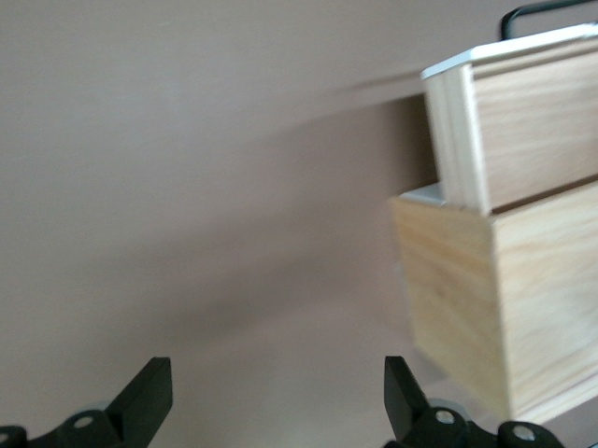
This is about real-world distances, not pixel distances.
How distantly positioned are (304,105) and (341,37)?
98mm

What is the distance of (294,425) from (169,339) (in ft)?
0.81

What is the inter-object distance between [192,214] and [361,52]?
0.998ft

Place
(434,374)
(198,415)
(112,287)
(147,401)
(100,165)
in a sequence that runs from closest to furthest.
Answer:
(147,401)
(100,165)
(112,287)
(198,415)
(434,374)

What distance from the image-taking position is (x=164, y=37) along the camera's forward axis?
1.343 feet

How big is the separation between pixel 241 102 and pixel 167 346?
1.103 ft

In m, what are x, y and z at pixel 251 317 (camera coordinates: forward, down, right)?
(0.512, 0.127, -0.071)

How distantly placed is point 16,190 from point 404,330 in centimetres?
56.2

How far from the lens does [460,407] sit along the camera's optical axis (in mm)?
657

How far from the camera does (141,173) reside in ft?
1.42

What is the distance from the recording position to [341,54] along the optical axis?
0.47m

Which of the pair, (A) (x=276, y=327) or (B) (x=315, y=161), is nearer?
(B) (x=315, y=161)

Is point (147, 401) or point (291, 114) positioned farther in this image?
point (291, 114)

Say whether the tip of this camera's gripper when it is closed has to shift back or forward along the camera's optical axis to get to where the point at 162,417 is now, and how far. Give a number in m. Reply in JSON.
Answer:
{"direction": "back", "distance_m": 0.024}

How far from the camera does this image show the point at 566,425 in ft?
2.46

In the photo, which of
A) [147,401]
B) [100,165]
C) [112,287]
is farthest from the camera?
[112,287]

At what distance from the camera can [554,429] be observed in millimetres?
742

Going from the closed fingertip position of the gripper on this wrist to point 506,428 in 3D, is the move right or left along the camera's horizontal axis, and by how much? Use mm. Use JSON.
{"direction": "right", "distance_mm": 67}

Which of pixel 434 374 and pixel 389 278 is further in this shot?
pixel 434 374

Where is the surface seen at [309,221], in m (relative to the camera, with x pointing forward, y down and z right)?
(0.505, -0.009, 0.011)

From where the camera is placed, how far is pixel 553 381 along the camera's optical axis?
0.42 meters

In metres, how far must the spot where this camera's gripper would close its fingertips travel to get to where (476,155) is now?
0.31

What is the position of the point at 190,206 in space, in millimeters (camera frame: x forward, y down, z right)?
(457, -27, -141)

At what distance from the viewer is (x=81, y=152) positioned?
411 millimetres

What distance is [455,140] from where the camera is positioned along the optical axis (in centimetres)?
40.1

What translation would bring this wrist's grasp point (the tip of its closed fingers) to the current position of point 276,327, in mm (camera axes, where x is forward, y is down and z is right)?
(361, 82, -27)

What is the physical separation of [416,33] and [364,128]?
14.8cm
